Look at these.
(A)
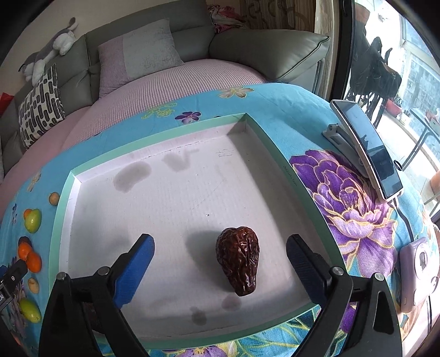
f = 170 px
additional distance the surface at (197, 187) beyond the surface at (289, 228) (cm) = 3.7
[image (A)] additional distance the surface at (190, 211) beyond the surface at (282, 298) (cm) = 5.6
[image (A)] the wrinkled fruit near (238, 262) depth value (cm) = 11.1
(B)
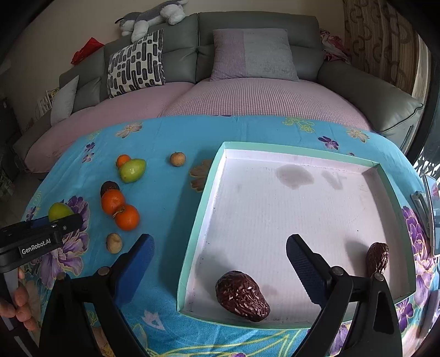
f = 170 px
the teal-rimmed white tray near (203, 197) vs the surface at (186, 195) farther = surface at (186, 195)
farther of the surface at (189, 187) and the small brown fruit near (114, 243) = surface at (189, 187)
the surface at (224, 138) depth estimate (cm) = 31.3
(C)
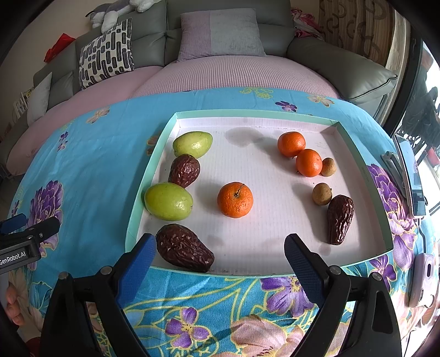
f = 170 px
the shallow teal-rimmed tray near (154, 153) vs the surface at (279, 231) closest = surface at (279, 231)
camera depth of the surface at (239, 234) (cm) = 16.3
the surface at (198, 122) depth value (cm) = 26.0
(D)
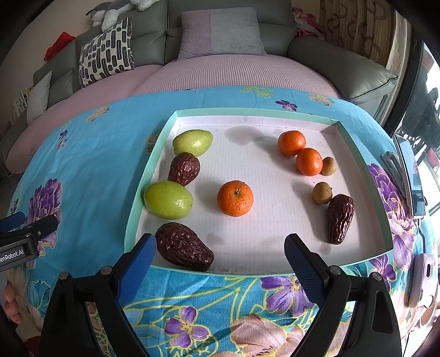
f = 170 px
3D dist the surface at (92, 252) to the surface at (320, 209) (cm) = 27.7
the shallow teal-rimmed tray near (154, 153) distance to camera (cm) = 19.9
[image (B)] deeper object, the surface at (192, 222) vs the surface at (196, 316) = surface at (192, 222)
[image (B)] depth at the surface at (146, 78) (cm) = 68.2
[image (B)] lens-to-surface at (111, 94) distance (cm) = 71.3
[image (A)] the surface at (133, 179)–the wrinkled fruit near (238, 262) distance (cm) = 16.9
